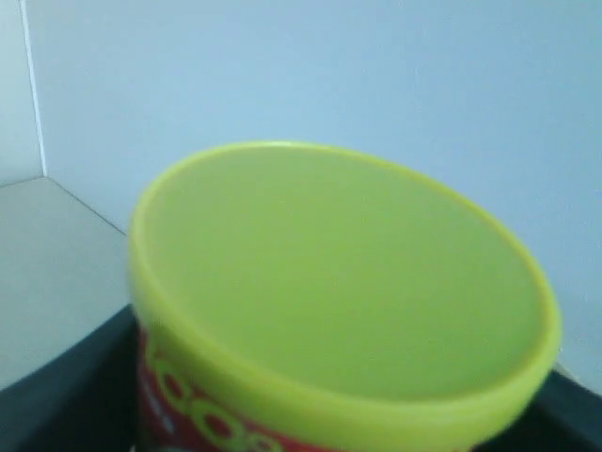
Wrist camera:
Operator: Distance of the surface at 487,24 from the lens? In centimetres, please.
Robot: 24.6 centimeters
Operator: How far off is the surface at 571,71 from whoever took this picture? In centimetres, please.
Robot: 22.8 centimeters
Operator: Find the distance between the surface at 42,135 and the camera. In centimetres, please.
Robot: 63.8 centimeters
